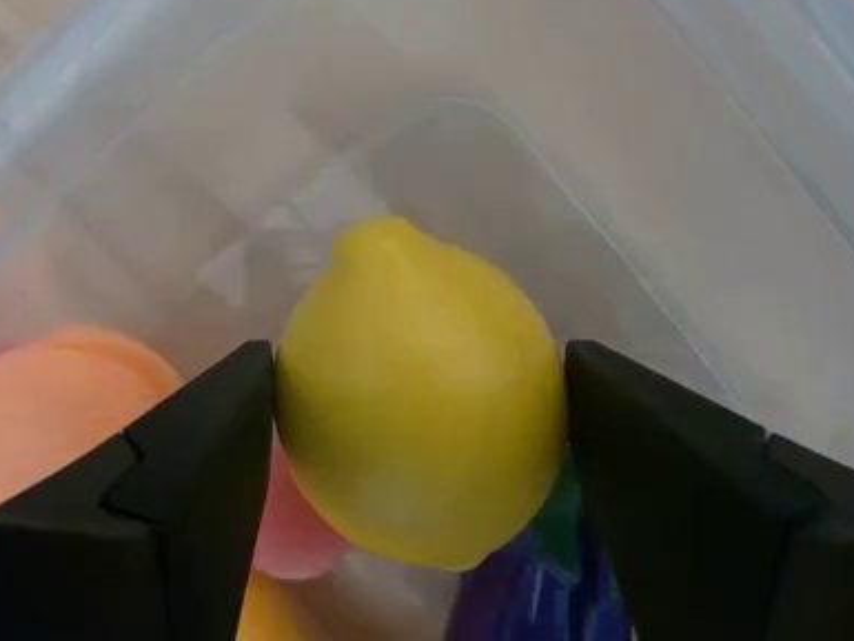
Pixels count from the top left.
How wide does the hand have to open to take the yellow lemon? A rough figure will do. Use a full sentence.
Answer: The breadth of the yellow lemon is about 4 centimeters.
Depth estimate for the pink-orange round fruit, please. A rough figure will do. Use a full sentence.
Answer: The range from the camera to the pink-orange round fruit is 11 centimeters.
How far is the yellow lemon from me, looking through this camera? A rough figure will do. Use a full sentence.
Answer: From the viewpoint of this photo, the yellow lemon is 9 centimeters away.
